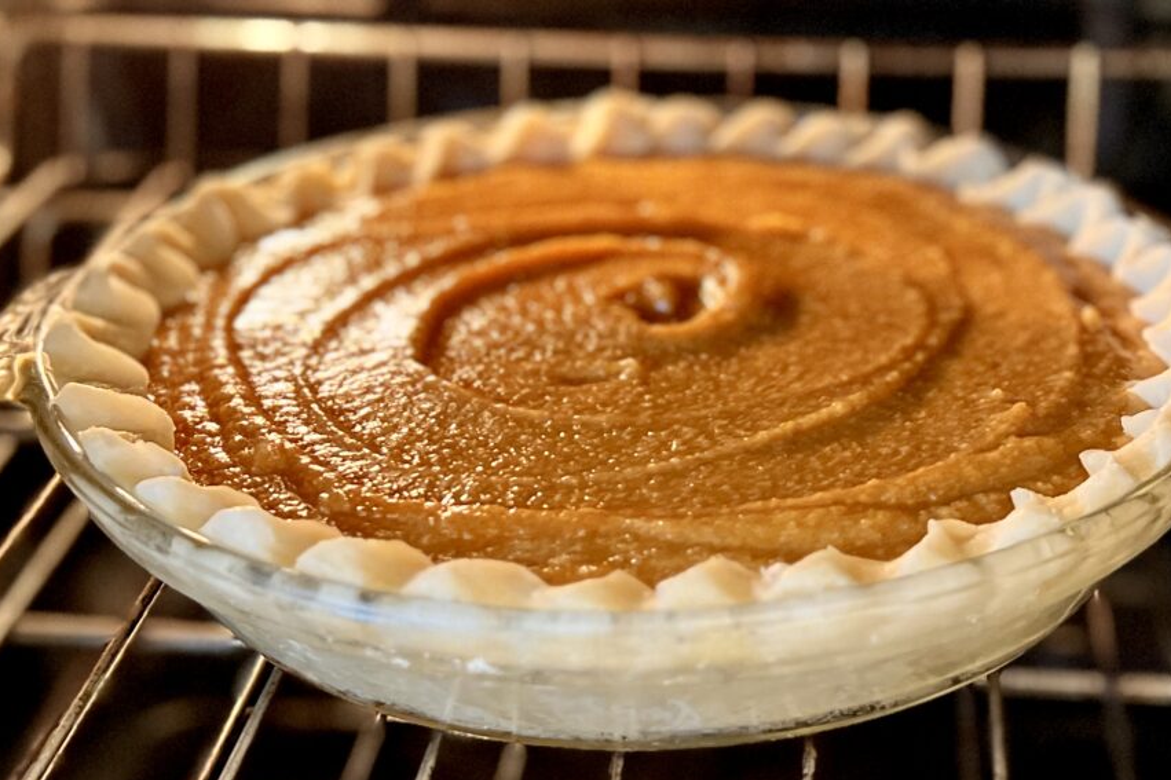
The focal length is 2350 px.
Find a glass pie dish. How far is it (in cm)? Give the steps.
Position in the image: (637, 647)
Opposite edges: (95, 519), (1140, 549)
Span in pixels = sqrt((1140 - 95)**2 + (549 - 519)**2) = 1045 px
Real span ~ 19.1 cm
Distance = focal length * real span / span in pixels = 2350 * 19.1 / 1045 = 43.0 cm
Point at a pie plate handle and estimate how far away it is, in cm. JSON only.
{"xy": [14, 339], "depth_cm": 49.0}
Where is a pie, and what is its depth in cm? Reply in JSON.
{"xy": [644, 355], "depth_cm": 50.8}
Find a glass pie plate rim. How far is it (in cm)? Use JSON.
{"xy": [546, 623], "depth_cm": 41.1}
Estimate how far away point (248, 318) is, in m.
0.532
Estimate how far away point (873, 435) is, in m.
0.475
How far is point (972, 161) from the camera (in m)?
0.601
